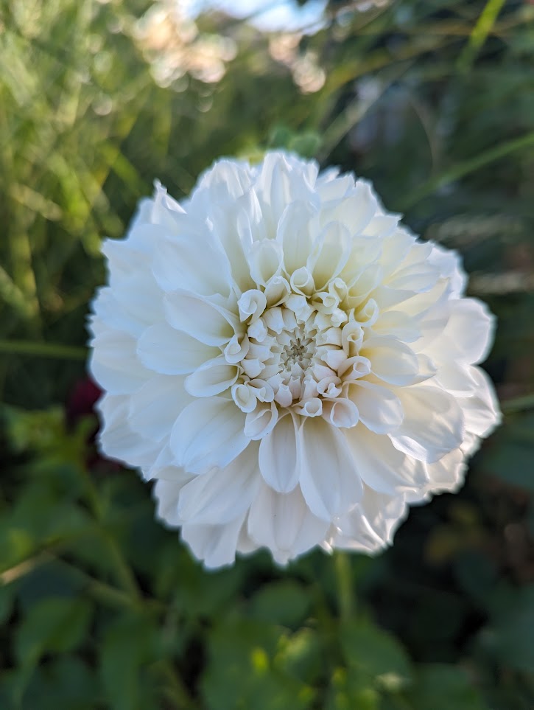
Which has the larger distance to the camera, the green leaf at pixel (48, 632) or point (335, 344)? the green leaf at pixel (48, 632)
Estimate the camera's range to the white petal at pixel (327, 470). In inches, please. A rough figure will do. 8 inches
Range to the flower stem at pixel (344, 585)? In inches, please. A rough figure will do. 11 inches
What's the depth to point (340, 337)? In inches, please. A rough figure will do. 8 inches
